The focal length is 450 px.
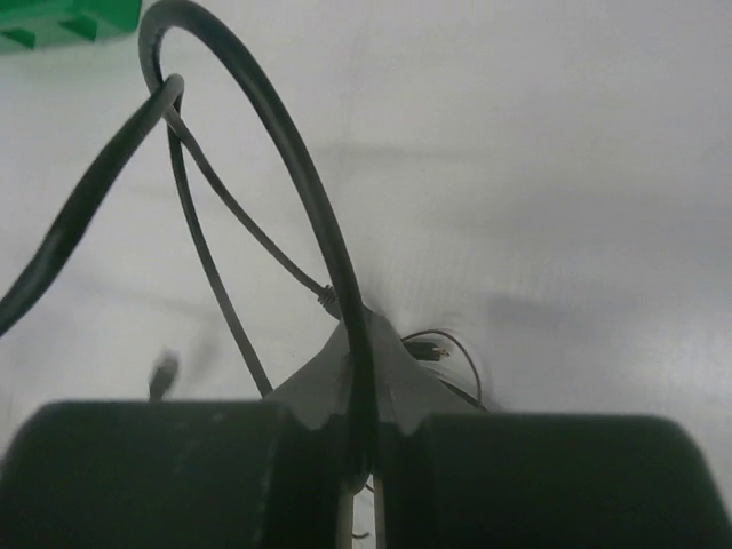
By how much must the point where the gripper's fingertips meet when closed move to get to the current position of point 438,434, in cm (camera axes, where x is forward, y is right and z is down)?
(-11.4, 0.7, -0.5)

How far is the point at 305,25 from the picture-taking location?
0.355 meters

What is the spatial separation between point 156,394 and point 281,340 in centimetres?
14.6

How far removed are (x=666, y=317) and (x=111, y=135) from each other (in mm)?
515

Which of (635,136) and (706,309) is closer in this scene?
(706,309)

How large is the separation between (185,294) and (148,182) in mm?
126

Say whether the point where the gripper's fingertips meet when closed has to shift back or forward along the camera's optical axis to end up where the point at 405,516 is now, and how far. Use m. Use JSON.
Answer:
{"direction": "back", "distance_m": 0.094}

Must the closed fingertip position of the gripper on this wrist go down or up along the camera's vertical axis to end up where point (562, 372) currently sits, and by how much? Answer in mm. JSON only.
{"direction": "down", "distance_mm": 36}

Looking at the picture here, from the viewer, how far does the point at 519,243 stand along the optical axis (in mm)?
260

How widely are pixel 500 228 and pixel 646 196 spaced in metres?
0.076

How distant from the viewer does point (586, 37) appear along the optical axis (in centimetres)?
25.7

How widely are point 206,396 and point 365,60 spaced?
0.289m

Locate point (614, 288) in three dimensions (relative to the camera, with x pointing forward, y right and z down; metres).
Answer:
(0.235, 0.129, 0.007)

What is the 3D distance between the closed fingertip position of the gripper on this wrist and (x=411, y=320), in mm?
139

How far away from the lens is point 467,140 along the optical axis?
282mm

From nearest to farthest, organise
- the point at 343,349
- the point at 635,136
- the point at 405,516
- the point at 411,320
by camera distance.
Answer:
the point at 405,516 → the point at 343,349 → the point at 635,136 → the point at 411,320

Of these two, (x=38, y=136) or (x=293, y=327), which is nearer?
(x=293, y=327)

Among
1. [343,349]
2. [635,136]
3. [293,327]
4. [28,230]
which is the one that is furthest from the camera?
[28,230]

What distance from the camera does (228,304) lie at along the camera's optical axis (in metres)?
0.360

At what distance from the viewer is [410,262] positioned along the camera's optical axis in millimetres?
290

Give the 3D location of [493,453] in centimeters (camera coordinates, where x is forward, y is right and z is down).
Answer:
(3.1, 0.9, 1.3)

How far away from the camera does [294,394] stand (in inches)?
3.26

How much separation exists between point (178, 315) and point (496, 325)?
0.891 feet

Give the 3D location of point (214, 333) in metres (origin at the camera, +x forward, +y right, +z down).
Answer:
(0.365, -0.129, 0.048)

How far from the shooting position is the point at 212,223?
379mm

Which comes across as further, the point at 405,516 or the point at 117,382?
the point at 117,382

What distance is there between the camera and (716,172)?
0.726 feet
